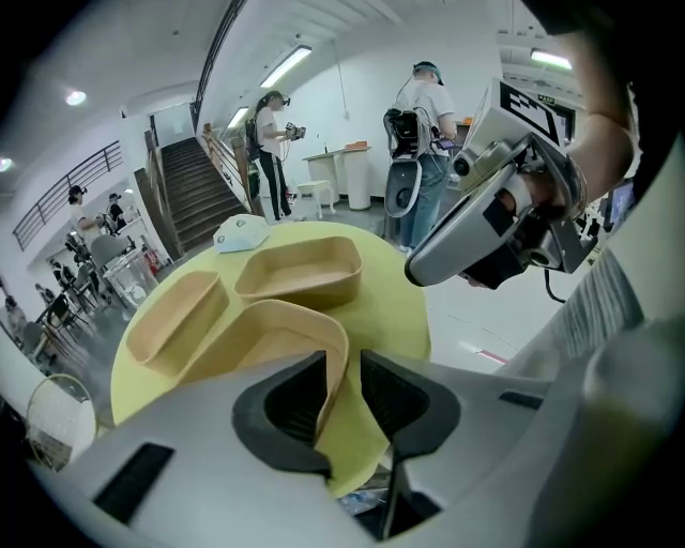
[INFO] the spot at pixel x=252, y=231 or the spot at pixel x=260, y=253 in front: The spot at pixel x=260, y=253
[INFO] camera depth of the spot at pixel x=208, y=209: 215.0 centimeters
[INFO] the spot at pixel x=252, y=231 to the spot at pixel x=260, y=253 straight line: 15.4 centimeters
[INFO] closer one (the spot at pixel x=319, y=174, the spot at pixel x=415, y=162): The spot at pixel x=415, y=162
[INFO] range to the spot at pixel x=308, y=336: 16.1 centimeters
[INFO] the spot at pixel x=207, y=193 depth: 223.3 centimeters
